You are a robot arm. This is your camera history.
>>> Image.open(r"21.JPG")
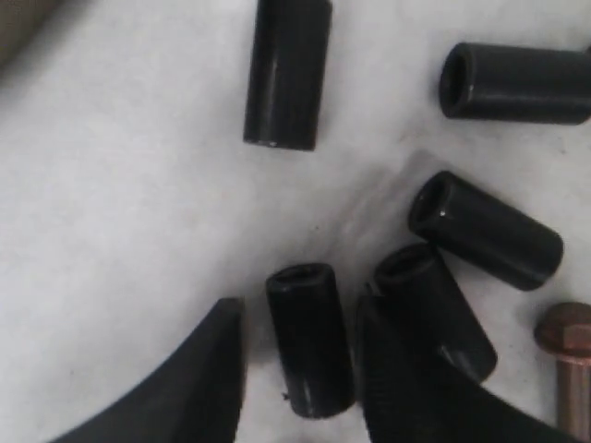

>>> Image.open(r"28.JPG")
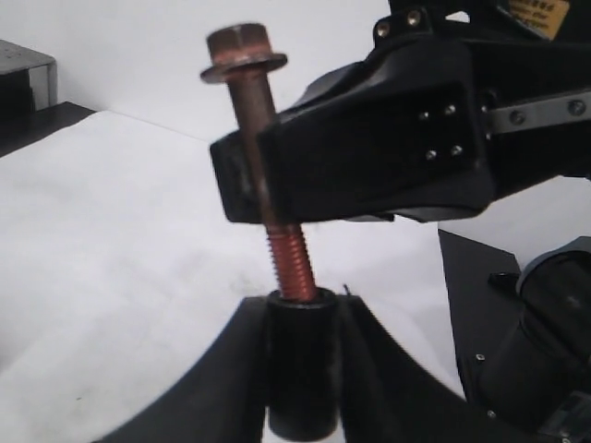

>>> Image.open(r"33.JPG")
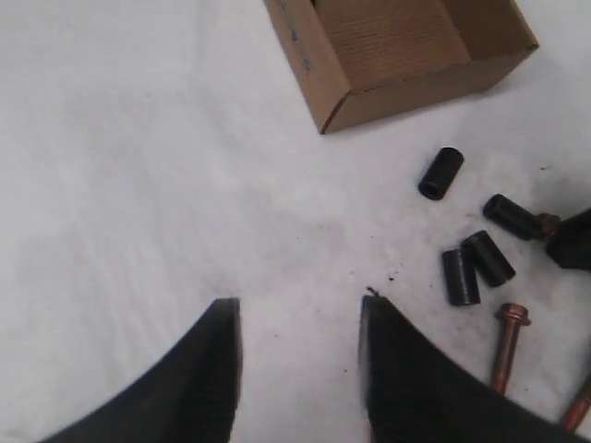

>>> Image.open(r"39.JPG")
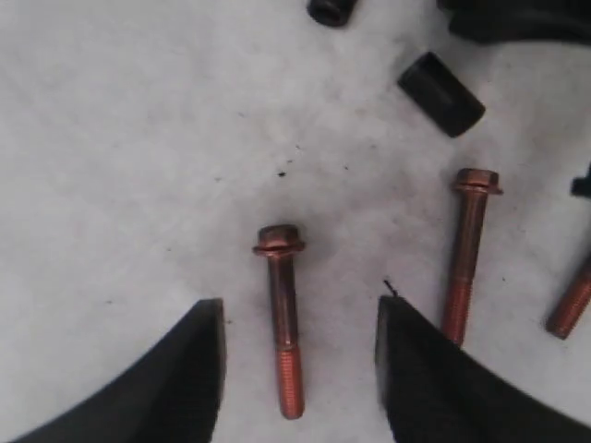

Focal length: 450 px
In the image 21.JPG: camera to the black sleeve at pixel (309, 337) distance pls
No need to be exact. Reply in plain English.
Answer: 11 centimeters or so.
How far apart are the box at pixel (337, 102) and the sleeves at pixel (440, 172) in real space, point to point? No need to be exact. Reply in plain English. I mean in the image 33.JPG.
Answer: Roughly 9 centimeters.
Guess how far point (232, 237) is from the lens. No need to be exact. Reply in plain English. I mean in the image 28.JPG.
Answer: It's roughly 55 centimeters from the lens.
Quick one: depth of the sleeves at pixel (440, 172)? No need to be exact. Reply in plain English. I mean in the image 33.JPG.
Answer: Depth: 30 centimeters.
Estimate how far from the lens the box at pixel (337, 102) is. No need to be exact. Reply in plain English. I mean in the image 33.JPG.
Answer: The depth is 27 centimeters.
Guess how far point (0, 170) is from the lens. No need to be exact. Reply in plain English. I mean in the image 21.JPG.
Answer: 11 centimeters.
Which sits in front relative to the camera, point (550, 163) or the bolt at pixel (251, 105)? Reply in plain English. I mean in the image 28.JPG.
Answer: The bolt at pixel (251, 105) sits closer.
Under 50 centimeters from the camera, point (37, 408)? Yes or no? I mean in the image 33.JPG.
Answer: yes
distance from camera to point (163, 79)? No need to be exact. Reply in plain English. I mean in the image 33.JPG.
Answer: It's roughly 29 centimeters from the lens.
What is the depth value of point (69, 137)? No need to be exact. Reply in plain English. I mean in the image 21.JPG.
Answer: Roughly 12 centimeters.
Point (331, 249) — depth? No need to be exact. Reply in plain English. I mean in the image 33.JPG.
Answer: Close to 28 centimeters.
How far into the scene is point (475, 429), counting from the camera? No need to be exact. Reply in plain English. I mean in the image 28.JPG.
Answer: Somewhere near 6 centimeters.
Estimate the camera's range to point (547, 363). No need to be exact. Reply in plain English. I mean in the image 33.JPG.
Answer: 29 centimeters, roughly.
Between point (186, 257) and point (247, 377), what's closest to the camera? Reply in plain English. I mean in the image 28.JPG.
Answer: Point (247, 377) is closer to the camera.
